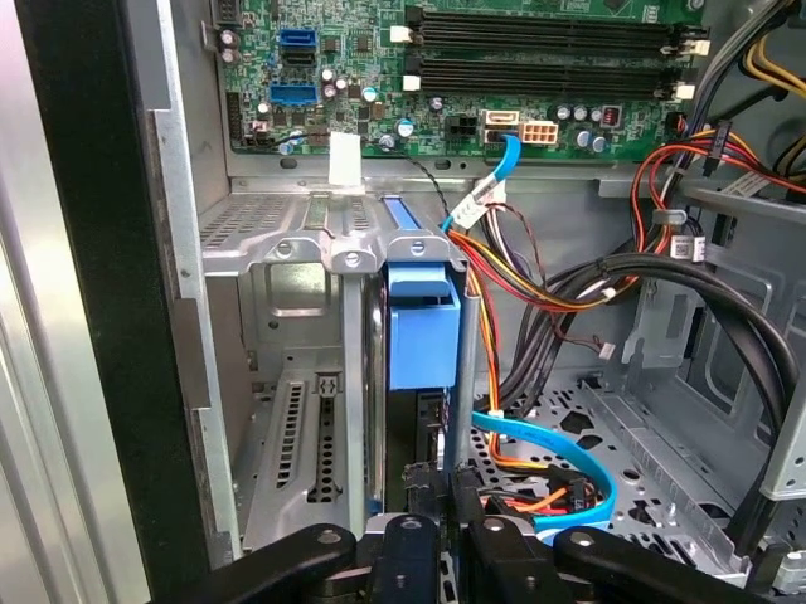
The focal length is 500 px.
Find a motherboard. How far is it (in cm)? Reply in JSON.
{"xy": [432, 78], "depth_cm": 25.4}
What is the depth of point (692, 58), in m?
0.257
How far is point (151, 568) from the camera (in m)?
0.150
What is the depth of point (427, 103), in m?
0.261
